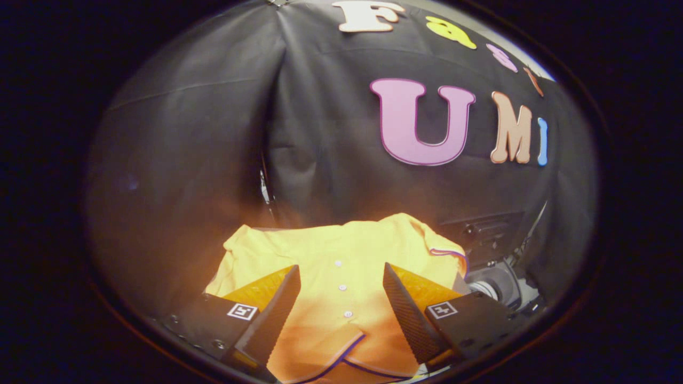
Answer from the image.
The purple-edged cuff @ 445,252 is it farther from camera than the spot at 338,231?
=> No
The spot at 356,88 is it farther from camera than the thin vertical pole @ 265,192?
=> No
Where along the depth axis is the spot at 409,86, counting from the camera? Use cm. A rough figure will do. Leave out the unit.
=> 36
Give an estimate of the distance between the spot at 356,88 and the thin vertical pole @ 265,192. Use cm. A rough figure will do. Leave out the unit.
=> 43
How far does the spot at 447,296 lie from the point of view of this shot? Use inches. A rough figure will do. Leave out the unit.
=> 3
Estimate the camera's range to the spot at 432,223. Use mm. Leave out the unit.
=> 596
